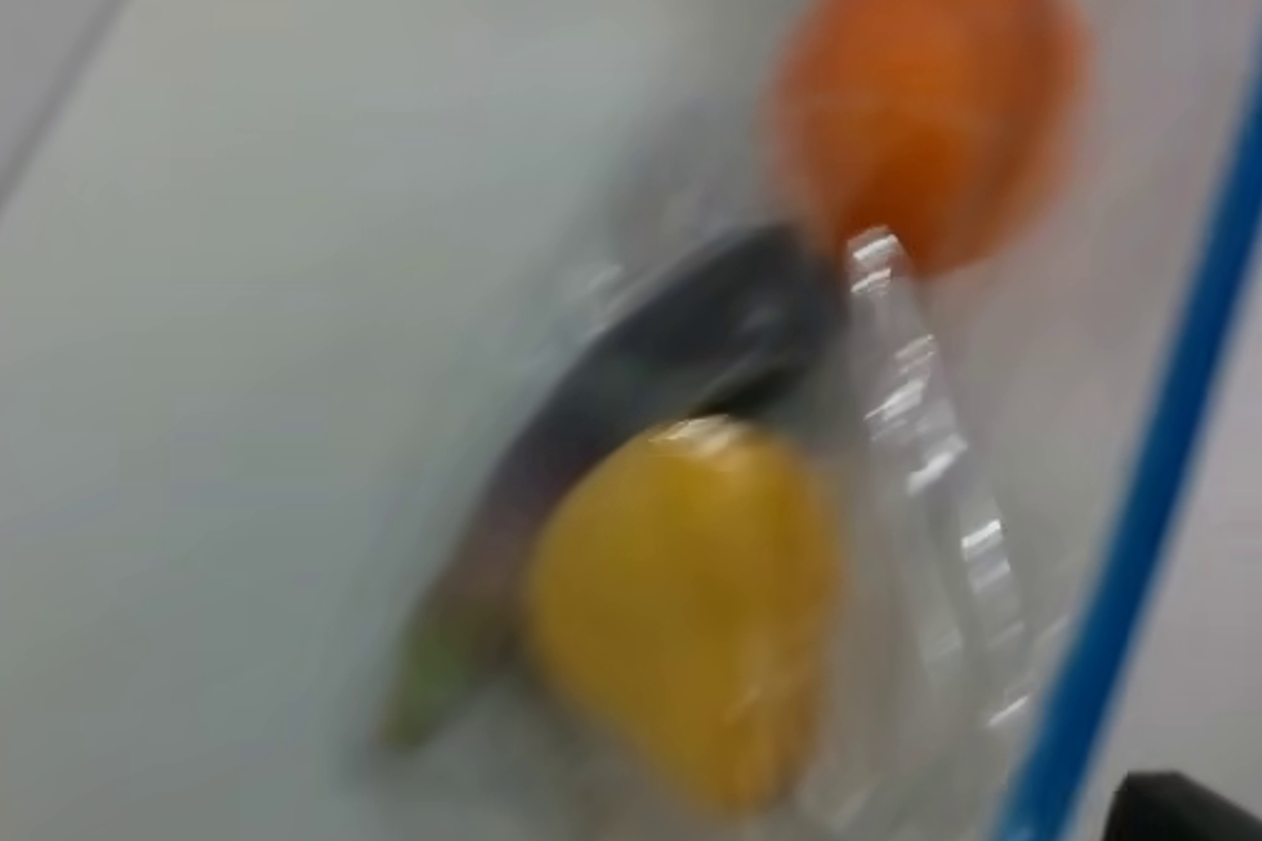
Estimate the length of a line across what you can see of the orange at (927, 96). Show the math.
True size ≈ 7.3 cm
Opposite edges: (782, 60), (1063, 130)
Size in the image = √((1063 - 782)² + (130 - 60)²) = 290 px
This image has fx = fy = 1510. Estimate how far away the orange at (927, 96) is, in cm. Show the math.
Distance from the camera = focal length × true size / size in the image = 1510 × 7.3 / 290 = 38.0 cm
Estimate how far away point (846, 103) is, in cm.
38.0
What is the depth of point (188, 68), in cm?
52.0
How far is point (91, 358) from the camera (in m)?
0.483
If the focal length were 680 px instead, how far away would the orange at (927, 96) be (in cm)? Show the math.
Distance from the camera = focal length × true size / size in the image = 680 × 7.3 / 290 = 17.1 cm
